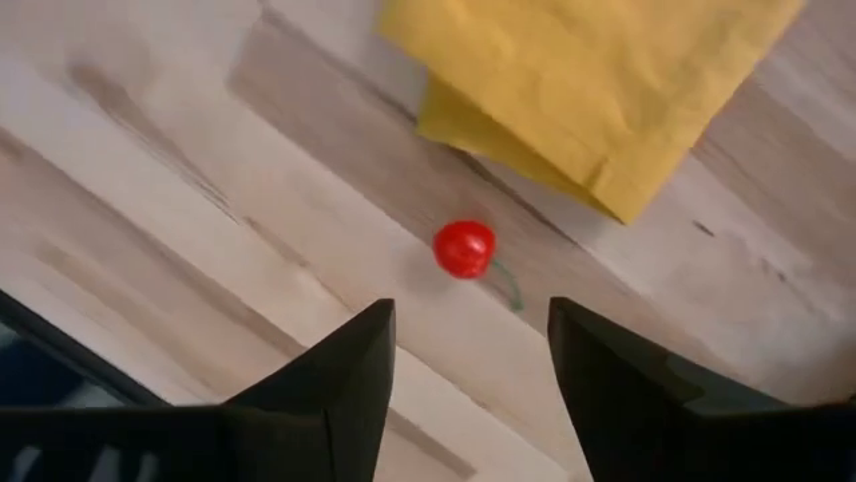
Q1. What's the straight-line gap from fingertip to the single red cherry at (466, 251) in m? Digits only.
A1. 0.069

